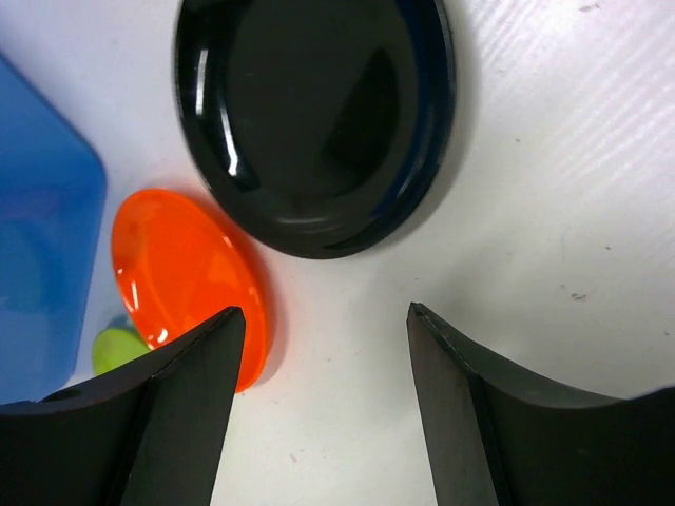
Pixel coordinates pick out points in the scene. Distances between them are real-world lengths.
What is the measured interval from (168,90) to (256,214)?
0.10 m

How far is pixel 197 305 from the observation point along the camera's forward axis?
0.29 meters

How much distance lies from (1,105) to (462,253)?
1.041 feet

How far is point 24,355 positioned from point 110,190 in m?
0.18

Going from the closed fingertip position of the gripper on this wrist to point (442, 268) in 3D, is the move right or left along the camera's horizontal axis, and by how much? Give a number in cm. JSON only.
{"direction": "right", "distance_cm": 5.3}

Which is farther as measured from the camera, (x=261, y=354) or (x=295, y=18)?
(x=261, y=354)

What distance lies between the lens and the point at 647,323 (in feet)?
0.51

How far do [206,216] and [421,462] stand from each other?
19.0 centimetres

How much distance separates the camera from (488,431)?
6.7 centimetres

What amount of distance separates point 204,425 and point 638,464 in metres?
0.09

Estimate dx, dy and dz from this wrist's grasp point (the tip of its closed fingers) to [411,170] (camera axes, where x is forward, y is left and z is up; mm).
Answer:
(21, -35, 54)

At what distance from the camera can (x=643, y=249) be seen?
0.489 ft

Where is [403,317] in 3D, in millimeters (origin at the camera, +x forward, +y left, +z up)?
(213, -33, -32)

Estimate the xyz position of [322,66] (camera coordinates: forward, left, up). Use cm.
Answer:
(18.1, 0.8, 8.3)

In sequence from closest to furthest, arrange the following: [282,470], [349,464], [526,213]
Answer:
[526,213], [349,464], [282,470]

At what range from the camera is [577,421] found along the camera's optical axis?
0.145 ft

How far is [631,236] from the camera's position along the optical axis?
5.89 inches

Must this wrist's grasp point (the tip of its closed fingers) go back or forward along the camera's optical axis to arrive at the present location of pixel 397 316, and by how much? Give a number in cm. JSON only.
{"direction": "forward", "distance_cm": 6.6}

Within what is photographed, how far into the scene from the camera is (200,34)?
0.655 ft

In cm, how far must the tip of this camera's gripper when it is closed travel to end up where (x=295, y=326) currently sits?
11.2

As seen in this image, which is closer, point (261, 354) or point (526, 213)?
point (526, 213)

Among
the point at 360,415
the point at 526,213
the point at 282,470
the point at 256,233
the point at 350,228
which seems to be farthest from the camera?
the point at 282,470

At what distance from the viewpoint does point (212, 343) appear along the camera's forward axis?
0.364 ft

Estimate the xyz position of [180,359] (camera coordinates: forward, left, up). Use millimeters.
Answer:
(91, 35, -23)

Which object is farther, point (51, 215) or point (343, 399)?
point (51, 215)

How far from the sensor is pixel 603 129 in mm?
143

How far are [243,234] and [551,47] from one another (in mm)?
176
